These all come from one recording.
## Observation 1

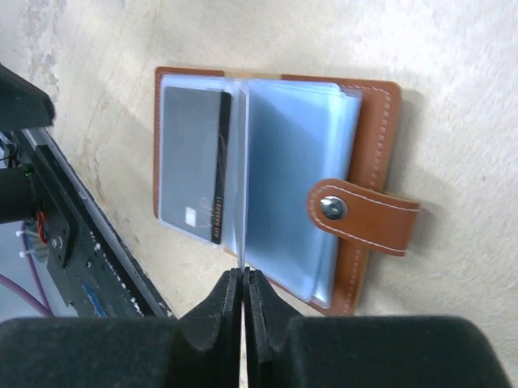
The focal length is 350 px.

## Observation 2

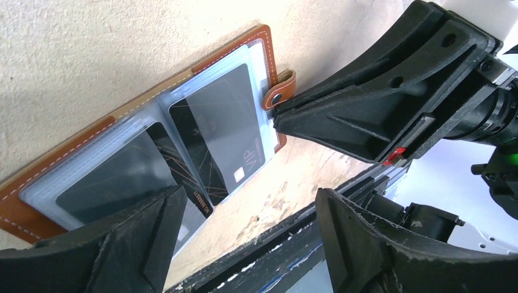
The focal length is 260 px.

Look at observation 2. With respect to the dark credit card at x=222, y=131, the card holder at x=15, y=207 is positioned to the left in the frame.
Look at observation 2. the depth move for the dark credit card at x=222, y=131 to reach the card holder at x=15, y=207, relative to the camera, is closer
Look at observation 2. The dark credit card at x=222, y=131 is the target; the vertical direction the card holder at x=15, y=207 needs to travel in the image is up.
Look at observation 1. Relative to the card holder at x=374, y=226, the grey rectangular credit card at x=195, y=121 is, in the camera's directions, 2.9 in left, 2.1 in up and 2.9 in forward.
